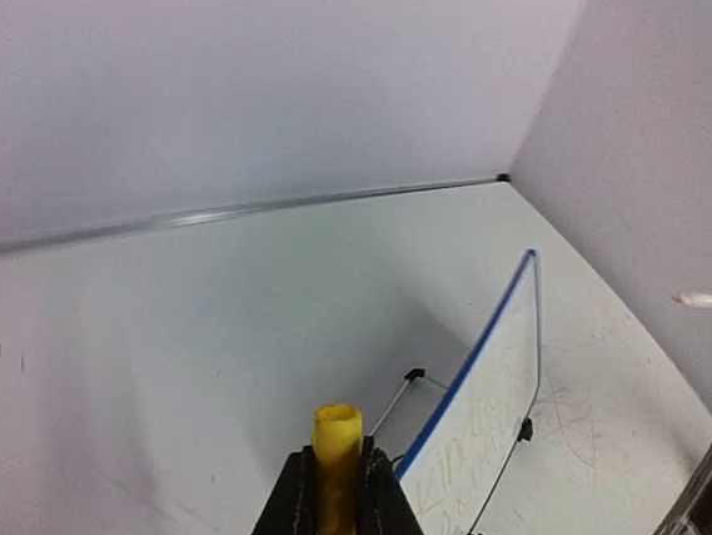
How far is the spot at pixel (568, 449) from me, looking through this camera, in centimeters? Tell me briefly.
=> From the viewpoint of this photo, the spot at pixel (568, 449) is 46.5 cm away.
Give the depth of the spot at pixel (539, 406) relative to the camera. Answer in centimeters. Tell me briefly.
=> The estimated depth of the spot at pixel (539, 406) from the camera is 50.8 cm.
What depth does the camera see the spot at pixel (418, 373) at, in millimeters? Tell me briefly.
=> The distance from the camera to the spot at pixel (418, 373) is 514 mm.
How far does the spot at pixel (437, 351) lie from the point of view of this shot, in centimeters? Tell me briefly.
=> The distance from the camera to the spot at pixel (437, 351) is 54.9 cm.
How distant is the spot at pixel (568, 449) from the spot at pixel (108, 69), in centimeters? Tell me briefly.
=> Between the spot at pixel (108, 69) and the spot at pixel (568, 449), the distance is 74.2 cm.
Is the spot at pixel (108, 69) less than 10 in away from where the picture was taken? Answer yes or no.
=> No.
